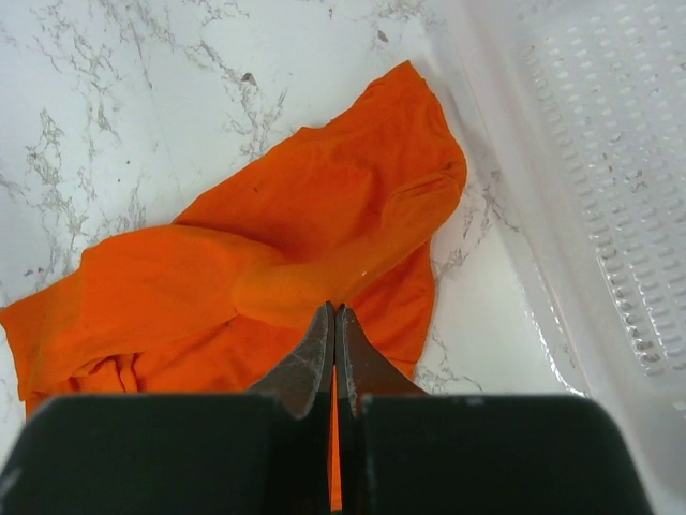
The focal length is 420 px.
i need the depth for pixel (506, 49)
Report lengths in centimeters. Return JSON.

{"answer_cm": 31.9}

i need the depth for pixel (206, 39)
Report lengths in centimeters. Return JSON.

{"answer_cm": 41.1}

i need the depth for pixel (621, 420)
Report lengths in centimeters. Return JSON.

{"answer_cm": 29.6}

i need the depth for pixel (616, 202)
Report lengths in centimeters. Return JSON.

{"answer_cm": 29.4}

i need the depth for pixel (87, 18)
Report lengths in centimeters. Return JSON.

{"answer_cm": 46.3}

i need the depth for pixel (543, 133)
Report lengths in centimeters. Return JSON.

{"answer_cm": 31.0}

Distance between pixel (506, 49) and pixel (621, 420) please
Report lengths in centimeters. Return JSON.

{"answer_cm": 28.6}

